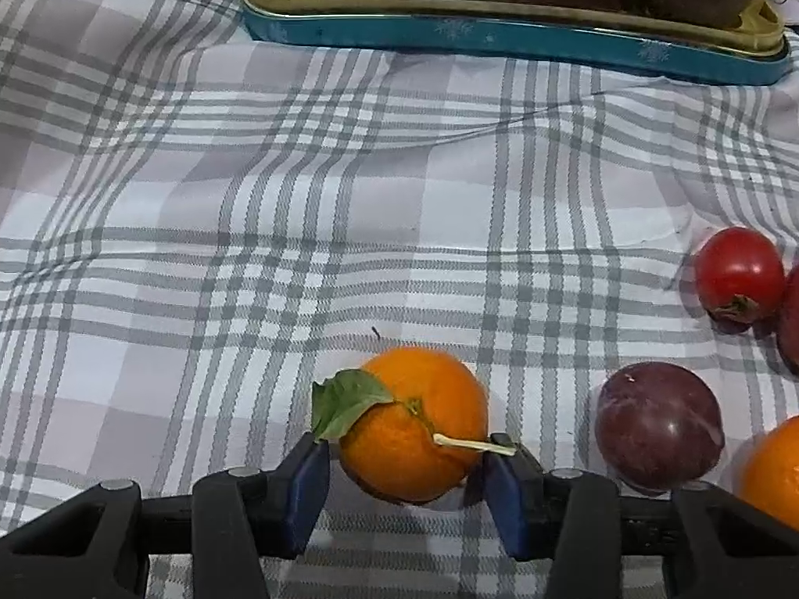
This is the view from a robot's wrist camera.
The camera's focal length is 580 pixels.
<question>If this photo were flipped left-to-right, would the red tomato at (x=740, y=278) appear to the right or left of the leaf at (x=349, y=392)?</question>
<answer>left</answer>
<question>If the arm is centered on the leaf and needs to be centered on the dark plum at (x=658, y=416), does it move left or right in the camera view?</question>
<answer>right</answer>
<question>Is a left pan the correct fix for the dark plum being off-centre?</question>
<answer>no</answer>
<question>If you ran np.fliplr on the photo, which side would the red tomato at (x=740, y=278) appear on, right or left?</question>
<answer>left</answer>
